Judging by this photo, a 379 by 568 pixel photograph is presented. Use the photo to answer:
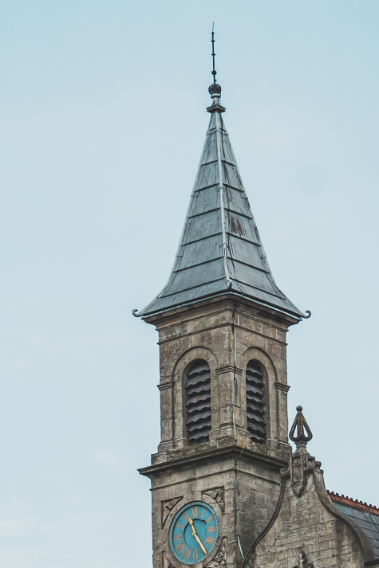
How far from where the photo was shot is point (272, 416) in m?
53.8

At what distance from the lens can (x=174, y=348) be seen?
54.5 meters

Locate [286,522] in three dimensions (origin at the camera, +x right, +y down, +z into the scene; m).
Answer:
(2.47, 6.11, 50.95)

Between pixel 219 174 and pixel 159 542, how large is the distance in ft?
35.3

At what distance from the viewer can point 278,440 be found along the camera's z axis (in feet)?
176

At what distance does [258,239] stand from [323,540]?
33.6ft

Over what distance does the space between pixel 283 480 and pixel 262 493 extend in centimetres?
132

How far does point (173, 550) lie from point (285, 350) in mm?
6470

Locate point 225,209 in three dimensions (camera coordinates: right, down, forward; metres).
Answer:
(1.00, -2.09, 56.06)

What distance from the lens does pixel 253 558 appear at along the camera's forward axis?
168 ft

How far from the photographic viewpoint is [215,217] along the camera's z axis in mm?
56110

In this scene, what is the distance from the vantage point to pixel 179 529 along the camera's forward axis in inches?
2074

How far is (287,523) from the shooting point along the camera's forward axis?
50.9m

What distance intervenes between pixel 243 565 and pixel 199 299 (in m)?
7.38

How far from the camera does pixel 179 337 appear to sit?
54.4 meters

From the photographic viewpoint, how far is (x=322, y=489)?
50.4m

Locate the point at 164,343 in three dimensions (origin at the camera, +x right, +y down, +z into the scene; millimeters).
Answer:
(-678, 1640, 54821)

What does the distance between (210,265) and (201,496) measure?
651 cm
